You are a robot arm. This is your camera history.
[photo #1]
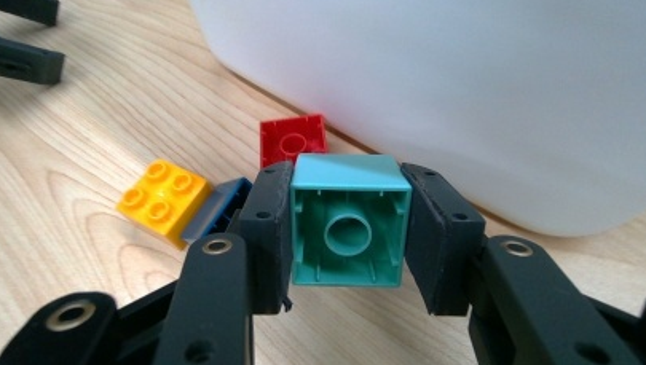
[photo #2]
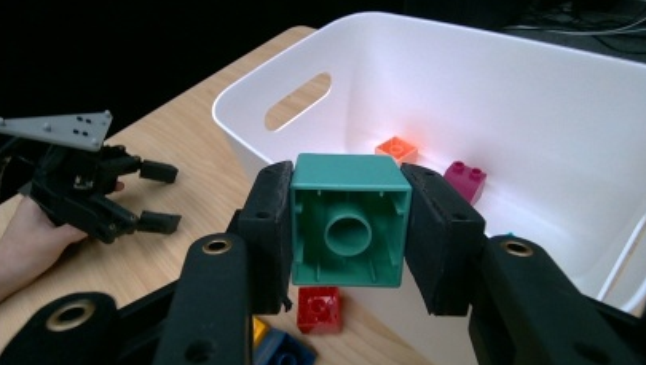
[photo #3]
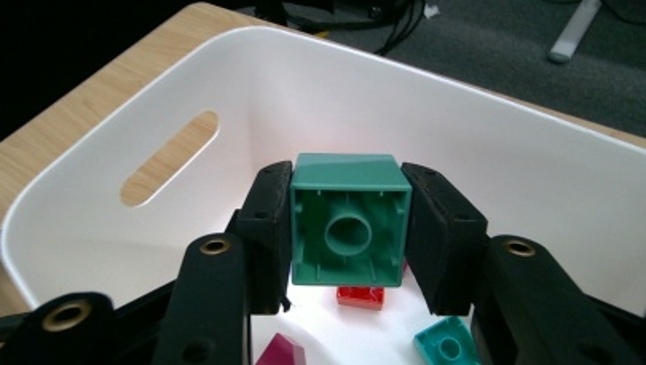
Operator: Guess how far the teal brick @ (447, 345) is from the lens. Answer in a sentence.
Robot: It's about 217 millimeters away.
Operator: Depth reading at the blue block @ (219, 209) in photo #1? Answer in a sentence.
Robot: The depth is 140 millimeters.
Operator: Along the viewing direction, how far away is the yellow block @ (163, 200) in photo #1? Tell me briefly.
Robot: Approximately 156 millimeters.
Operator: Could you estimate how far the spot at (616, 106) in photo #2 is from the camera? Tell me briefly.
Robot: Maybe 215 millimeters.
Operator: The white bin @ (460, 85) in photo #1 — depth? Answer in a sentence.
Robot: I'd estimate 110 millimeters.
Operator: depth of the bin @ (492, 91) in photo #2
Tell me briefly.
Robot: Looks like 271 millimeters.
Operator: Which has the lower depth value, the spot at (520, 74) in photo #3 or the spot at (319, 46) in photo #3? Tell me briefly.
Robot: Closer: the spot at (319, 46) in photo #3
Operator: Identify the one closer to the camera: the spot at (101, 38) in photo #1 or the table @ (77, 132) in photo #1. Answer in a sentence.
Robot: The table @ (77, 132) in photo #1 is in front.
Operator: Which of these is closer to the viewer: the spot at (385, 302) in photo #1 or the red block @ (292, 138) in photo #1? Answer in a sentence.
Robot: It's the spot at (385, 302) in photo #1.
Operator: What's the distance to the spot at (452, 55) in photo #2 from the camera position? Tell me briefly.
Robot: 277 millimeters from the camera.
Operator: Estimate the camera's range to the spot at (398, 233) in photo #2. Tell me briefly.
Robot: Close to 97 millimeters.
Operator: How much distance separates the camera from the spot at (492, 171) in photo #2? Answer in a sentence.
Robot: It's roughly 317 millimeters from the lens.
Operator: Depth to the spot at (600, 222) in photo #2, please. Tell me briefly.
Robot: Depth: 258 millimeters.
